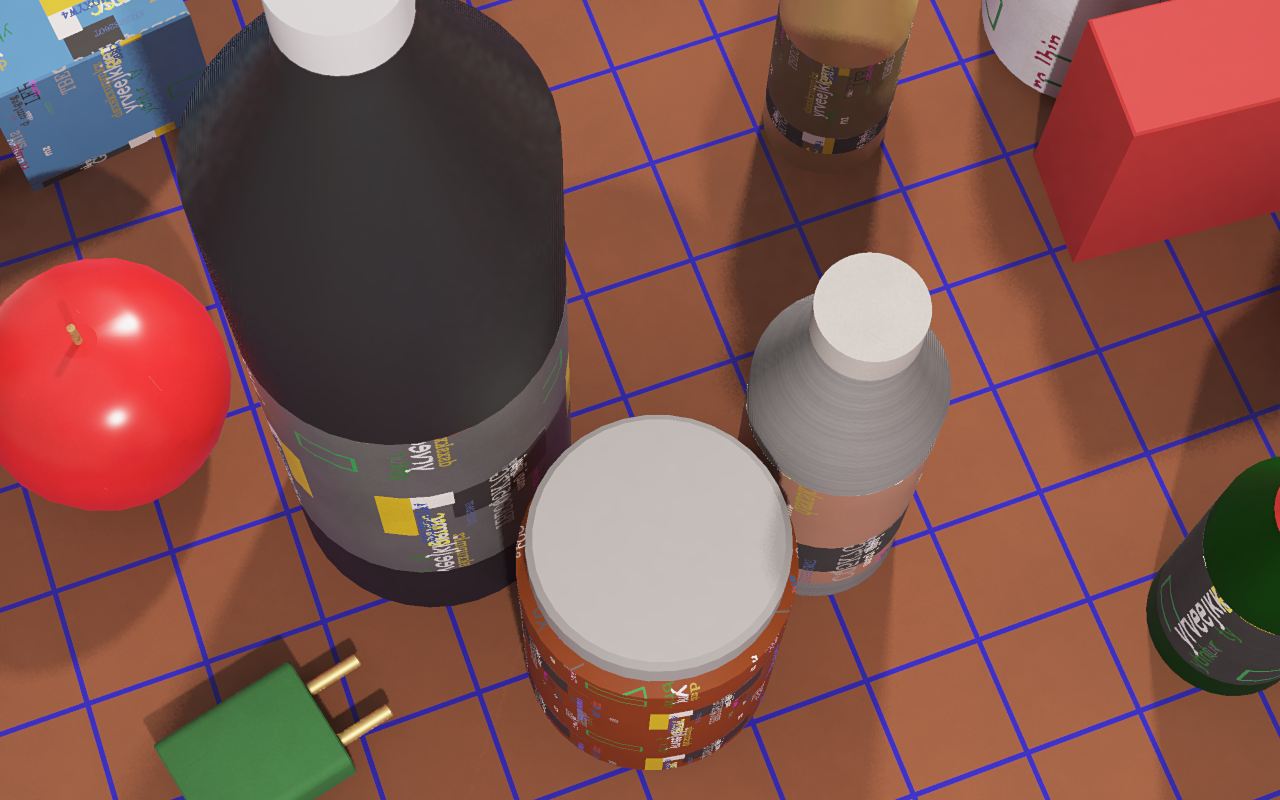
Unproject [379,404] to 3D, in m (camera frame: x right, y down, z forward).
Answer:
(-0.063, 0.001, 0.548)

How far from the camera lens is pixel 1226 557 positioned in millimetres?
640

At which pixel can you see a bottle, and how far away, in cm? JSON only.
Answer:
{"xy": [848, 413], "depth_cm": 59.5}

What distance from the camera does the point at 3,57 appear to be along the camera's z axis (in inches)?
28.11

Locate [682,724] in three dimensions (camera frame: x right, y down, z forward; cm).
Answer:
(1.2, 9.2, 64.1)

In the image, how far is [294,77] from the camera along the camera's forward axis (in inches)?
18.14

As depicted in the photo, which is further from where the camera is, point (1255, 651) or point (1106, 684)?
point (1106, 684)

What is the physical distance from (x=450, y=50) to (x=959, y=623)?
316mm

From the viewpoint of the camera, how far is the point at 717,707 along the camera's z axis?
63.6 centimetres

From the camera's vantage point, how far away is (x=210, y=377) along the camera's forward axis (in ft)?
2.269

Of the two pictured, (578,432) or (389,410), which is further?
(578,432)

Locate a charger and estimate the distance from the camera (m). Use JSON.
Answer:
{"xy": [266, 742], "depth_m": 0.685}

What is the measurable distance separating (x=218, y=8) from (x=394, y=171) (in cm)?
34.4

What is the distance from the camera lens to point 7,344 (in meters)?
0.678

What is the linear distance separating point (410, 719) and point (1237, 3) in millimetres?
337

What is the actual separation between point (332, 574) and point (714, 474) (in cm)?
16.9

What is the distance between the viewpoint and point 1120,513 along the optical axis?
0.736 metres

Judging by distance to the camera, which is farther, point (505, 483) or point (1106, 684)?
point (1106, 684)

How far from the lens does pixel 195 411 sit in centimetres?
68.7
